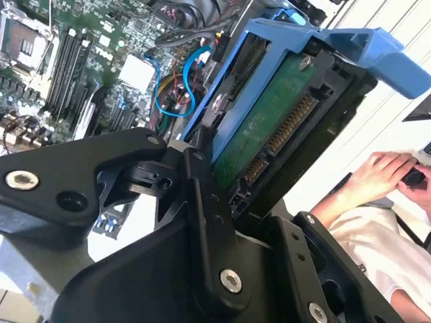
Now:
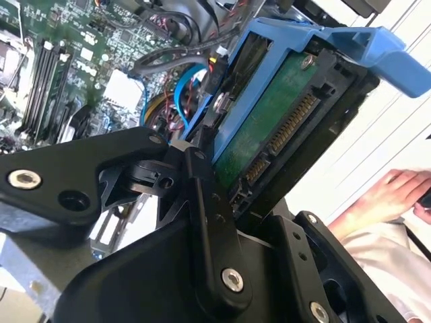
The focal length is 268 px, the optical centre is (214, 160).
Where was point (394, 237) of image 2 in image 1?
[383, 222]
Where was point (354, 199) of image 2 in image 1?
[342, 176]
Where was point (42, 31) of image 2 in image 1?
[66, 20]
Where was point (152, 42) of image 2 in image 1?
[162, 30]
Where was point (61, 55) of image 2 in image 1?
[83, 41]
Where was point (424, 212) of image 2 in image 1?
[407, 188]
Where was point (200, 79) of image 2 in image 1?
[204, 61]
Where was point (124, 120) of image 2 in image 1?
[135, 101]
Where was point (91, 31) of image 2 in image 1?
[109, 20]
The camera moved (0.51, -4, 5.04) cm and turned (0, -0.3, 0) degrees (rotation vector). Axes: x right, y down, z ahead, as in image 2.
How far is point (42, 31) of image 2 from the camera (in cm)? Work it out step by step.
Match in image 1: (66, 20)
Lens distortion: small
With the camera's turn undone = (66, 20) rotated by (0, 0.3, 0) degrees = (68, 20)
Parallax in x = 68 - 42 = 26 px
Pixels from centre = 68 - 214 = -146 px
Depth = (focal length · move right - pixels from centre · move ahead) / parallax = (268 · 0.51 - (-146) · 5.04) / 26 = (136.68 - (-735.84)) / 26 = 872.52 / 26 = 33.6 cm
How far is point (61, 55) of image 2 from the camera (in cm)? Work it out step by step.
Match in image 1: (83, 41)
Lens distortion: small
With the camera's turn undone = (83, 41) rotated by (0, 0.3, 0) degrees = (85, 41)
Parallax in x = 85 - 61 = 24 px
Pixels from centre = 85 - 214 = -129 px
Depth = (focal length · move right - pixels from centre · move ahead) / parallax = (268 · 0.51 - (-129) · 5.04) / 24 = (136.68 - (-650.16)) / 24 = 786.84 / 24 = 32.8 cm
